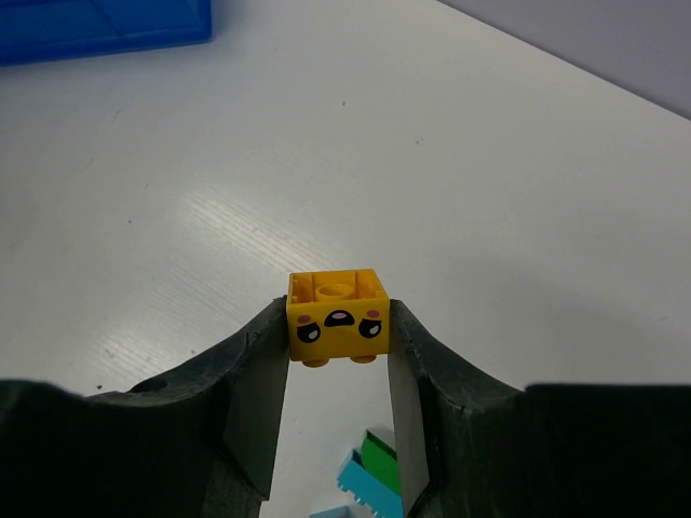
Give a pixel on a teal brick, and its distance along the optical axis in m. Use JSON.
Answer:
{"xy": [362, 486], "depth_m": 0.317}

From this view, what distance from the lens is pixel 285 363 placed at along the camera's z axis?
133 millimetres

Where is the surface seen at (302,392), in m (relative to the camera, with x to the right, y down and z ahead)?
(-0.043, 0.115, 0.359)

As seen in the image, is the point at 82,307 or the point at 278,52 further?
the point at 278,52

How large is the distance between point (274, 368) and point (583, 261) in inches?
13.40

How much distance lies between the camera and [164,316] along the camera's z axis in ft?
1.24

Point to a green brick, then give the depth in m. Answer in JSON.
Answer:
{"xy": [373, 453], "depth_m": 0.323}

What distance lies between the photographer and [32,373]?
37.2 centimetres

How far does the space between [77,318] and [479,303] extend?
36.0 centimetres

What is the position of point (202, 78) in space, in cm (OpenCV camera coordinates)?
(-15.1, -17.8, 42.0)

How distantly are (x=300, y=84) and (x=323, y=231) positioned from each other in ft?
0.49

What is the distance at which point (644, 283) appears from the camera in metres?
0.36

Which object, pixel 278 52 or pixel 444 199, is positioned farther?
pixel 278 52

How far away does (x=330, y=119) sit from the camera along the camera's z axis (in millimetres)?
406

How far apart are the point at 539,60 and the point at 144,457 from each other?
0.47 meters

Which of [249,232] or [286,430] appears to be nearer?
[286,430]

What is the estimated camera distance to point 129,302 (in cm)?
38.0

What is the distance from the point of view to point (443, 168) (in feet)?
1.29

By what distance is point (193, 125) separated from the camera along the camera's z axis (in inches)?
16.18

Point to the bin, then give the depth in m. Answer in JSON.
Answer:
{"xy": [97, 27], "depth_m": 0.394}
